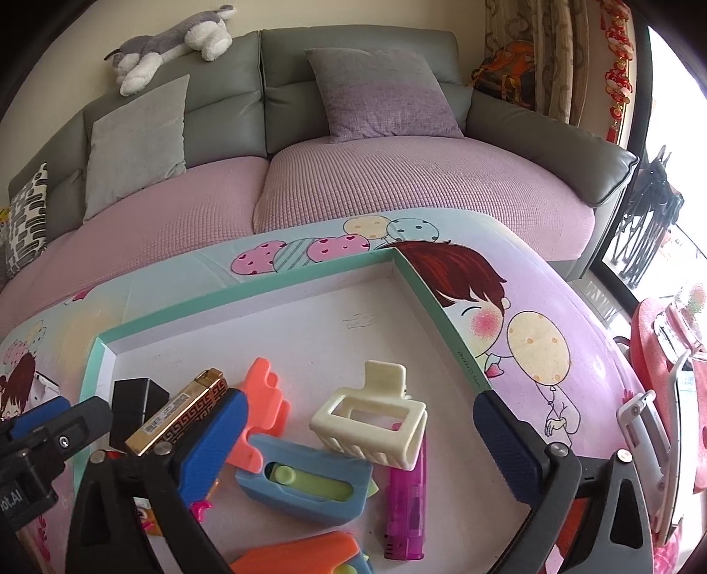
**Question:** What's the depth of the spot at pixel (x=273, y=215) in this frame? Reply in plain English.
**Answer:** Its depth is about 38.2 centimeters.

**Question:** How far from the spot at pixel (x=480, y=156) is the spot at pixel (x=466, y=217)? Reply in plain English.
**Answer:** approx 34.8 centimeters

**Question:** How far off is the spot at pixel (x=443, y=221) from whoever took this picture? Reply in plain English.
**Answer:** The spot at pixel (x=443, y=221) sits about 29.8 centimeters away.

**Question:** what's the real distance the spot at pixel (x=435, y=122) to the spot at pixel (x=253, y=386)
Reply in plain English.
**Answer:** Best guess: 80.2 centimeters.

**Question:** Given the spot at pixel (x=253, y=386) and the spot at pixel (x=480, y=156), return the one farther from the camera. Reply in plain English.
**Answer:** The spot at pixel (x=480, y=156) lies farther out.

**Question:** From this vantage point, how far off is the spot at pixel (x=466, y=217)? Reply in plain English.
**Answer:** Close to 31.3 centimeters.

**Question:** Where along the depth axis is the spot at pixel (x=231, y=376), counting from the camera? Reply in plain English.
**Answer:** Roughly 17.2 centimeters.

